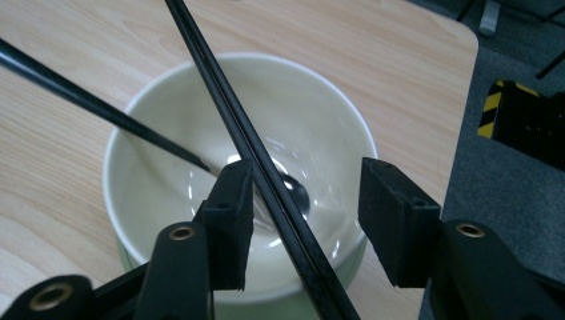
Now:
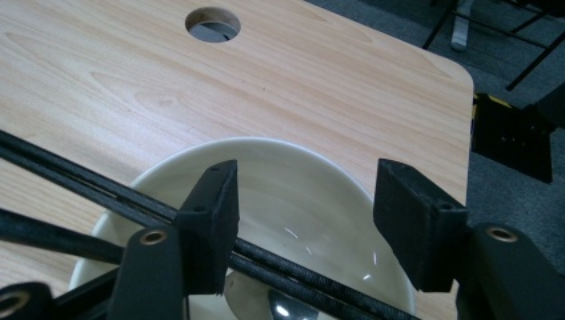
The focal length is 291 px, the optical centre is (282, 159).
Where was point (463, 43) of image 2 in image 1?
[492, 28]
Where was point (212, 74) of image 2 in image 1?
[228, 26]
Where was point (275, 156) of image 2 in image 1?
[274, 74]
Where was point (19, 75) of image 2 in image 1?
[64, 20]
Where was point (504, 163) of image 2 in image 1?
[526, 152]
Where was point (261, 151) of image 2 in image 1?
[263, 68]
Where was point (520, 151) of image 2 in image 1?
[545, 141]
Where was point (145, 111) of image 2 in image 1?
[169, 54]
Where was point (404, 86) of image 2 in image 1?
[407, 43]
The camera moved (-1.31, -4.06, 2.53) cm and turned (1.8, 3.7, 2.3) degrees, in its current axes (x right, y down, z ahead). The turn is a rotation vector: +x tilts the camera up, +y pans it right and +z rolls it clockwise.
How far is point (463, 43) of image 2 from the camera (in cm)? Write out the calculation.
In image 1: (492, 28)
Lens distortion: small
Without the rotation = (492, 28) rotated by (-1.8, -3.7, -2.3) degrees = (457, 37)
Shift in x = 457 − 463 = -6 px, too small to triangulate
Estimated depth ≈ 138.8 cm
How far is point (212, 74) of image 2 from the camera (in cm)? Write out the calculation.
In image 1: (228, 26)
Lens distortion: small
Without the rotation = (228, 26) rotated by (-1.8, -3.7, -2.3) degrees = (204, 38)
Shift in y = 38 − 74 = -36 px
Pixels from centre = 38 − 159 = -121 px
Depth = (focal length × move down − pixels from centre × move ahead) / shift = (291 × (-4.06) − (-121) × 2.53) / (-36) = (-1181.46 − (-306.13)) / (-36) = -875.33 / (-36) = 24.3 cm
